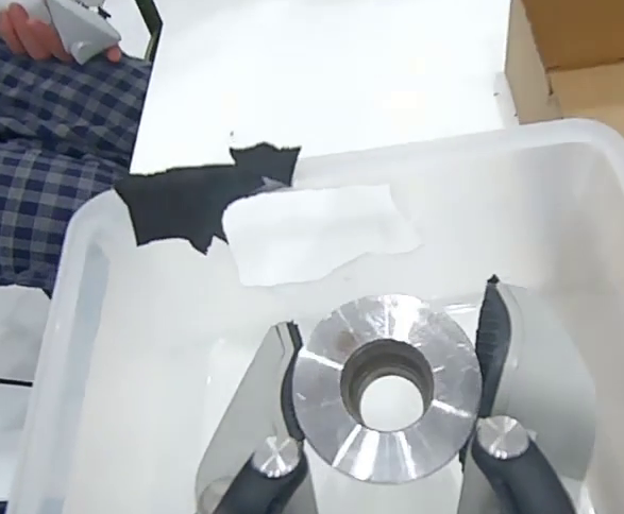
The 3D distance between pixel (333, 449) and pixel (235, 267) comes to 138 mm.
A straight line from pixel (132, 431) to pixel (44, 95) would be 427 mm long.
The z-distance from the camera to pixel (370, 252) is 219 mm.
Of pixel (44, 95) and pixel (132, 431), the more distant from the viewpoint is pixel (44, 95).
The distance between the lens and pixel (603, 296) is 172 mm.
